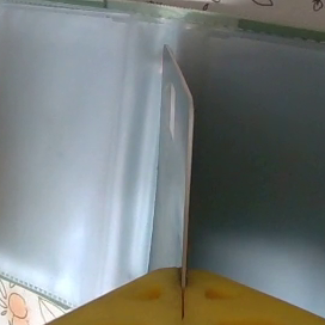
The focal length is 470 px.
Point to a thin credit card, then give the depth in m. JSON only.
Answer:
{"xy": [176, 151], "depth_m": 0.118}

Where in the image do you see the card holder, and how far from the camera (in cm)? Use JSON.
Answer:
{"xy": [293, 162], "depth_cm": 11.3}

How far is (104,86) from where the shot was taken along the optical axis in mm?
140

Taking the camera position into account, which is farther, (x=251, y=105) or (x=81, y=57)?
(x=81, y=57)

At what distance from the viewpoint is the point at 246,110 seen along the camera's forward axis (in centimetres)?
11.7

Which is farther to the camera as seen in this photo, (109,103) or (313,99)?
(109,103)

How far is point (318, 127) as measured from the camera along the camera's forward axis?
0.357 ft

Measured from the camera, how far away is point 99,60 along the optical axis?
14.0cm

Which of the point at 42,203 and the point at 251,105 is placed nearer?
the point at 251,105

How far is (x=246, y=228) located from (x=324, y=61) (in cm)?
4.6

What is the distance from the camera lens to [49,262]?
17.0cm

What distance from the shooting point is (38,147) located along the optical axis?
16.0cm

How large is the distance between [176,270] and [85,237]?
0.07 m

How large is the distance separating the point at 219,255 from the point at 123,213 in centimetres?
3.3

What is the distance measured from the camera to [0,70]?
0.17 meters

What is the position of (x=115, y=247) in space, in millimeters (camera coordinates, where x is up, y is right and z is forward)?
(-26, -15, 150)

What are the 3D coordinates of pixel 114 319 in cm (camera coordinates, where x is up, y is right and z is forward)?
(-2.4, -0.7, 7.5)

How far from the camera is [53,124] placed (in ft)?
0.51

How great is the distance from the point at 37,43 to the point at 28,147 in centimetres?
3.6
